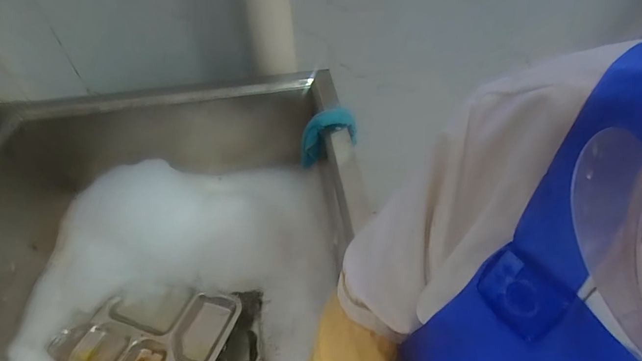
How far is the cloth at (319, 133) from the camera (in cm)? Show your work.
Edge pixels: (301, 150), (355, 123)
Physical size: about 13.8 cm
Size in pixels = sqrt((355 - 301)^2 + (150 - 123)^2) = 60 px
Focal length: about 370 px
Depth = focal length * physical size / size in pixels = 370 * 13.8 / 60 = 85.1 cm
